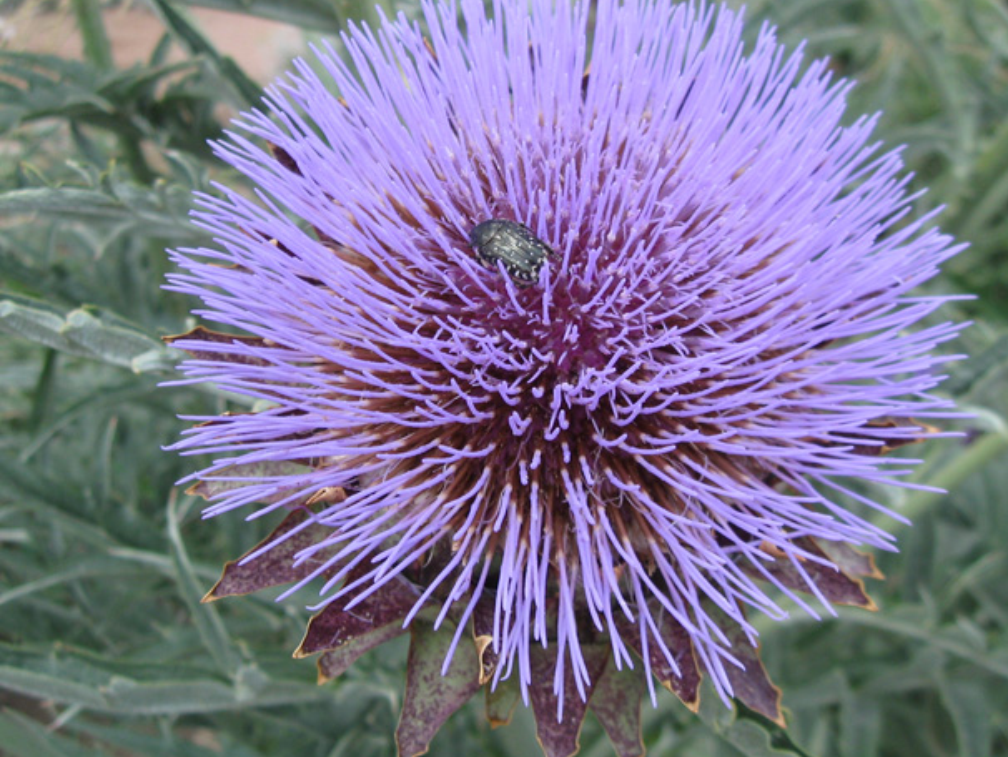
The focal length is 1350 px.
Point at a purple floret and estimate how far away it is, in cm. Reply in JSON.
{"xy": [589, 363], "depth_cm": 18.0}
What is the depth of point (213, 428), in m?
0.171
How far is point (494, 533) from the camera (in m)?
0.174
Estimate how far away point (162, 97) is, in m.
0.237
